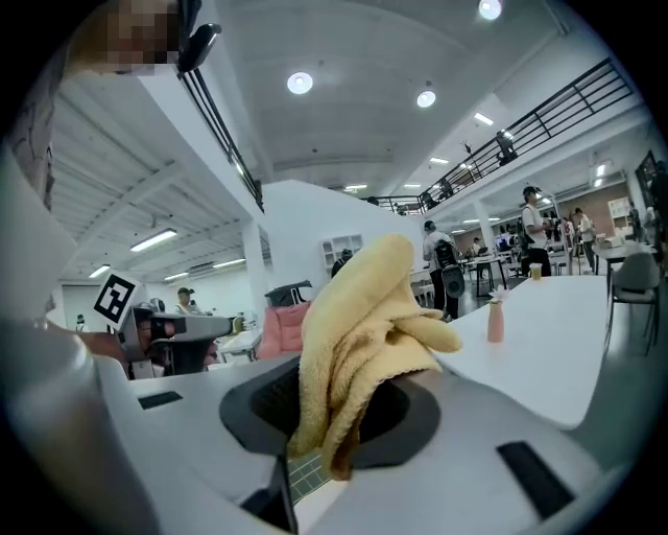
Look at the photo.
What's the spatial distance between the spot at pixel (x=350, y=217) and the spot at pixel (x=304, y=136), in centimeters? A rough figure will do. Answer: 333 cm
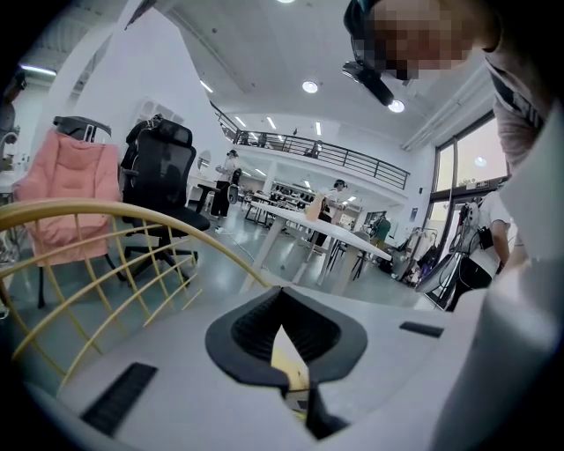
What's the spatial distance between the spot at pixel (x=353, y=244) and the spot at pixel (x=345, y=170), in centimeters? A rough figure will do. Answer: 512 cm
